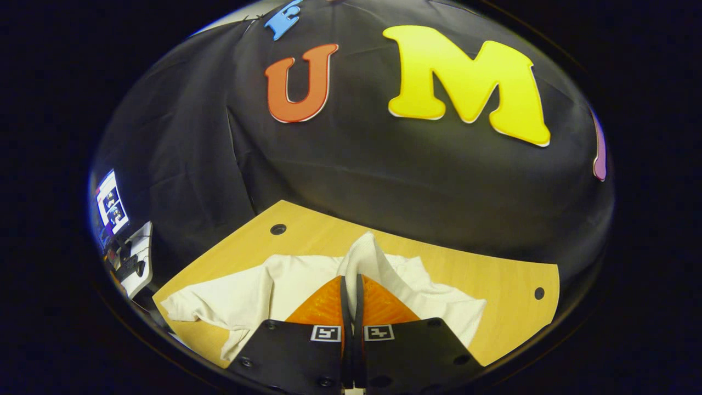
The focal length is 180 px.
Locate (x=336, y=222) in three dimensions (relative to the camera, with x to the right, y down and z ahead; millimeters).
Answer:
(-49, 74, 568)

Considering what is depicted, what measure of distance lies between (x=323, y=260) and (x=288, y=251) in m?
0.117

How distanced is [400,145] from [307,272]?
39.4 cm

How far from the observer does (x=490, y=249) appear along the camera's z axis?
35.4 centimetres

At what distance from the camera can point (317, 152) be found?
48.4 centimetres

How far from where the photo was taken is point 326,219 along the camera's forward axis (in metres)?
0.585

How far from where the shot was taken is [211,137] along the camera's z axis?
56.6 cm

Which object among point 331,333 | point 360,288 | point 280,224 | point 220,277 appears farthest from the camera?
point 280,224

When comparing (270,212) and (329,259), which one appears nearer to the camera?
(329,259)

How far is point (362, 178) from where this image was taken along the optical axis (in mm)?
456

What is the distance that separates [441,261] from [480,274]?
0.389 ft

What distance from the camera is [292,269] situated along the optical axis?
15.27 inches

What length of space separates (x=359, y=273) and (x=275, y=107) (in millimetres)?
607

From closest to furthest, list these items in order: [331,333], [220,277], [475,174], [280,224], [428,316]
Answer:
[331,333], [428,316], [475,174], [220,277], [280,224]

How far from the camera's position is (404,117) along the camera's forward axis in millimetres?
321

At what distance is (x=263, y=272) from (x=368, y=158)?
41.0 centimetres

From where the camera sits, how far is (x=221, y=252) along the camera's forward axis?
17.74 inches

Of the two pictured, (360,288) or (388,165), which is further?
(388,165)

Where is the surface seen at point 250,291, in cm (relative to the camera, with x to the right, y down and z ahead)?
(-24.4, 24.2, 32.4)

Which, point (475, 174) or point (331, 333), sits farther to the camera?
point (475, 174)

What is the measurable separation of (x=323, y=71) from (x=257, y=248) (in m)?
0.604

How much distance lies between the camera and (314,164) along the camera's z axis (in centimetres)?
51.5

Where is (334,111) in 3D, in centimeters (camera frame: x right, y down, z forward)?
(-4.4, -26.1, 39.0)
